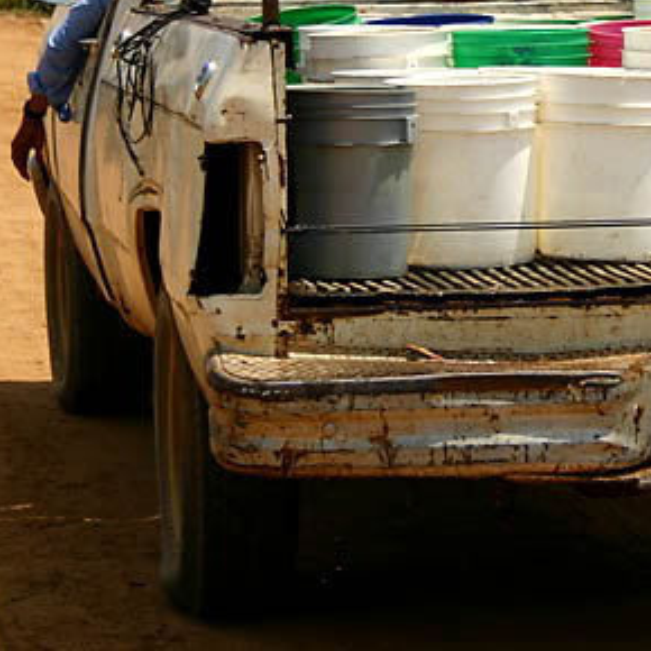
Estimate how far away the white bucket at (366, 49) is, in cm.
523.4
